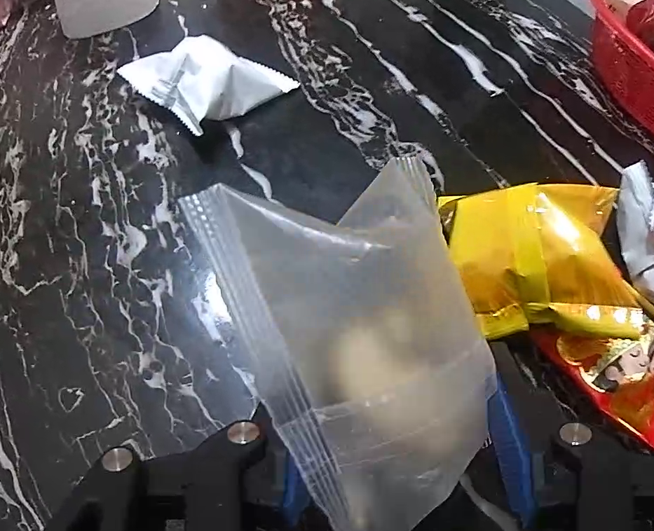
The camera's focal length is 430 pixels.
### Where in the image do you see the table, and how far from the camera (in inches)?
57,258, 6.1 inches

### What distance separates the surface at 491,263 from the camera?
The camera's distance to the surface at 491,263 comes out to 5.2 inches.

### How far is the surface at 115,330 from where the picture was taken?
The z-distance from the camera to the surface at 115,330 is 5.7 inches.

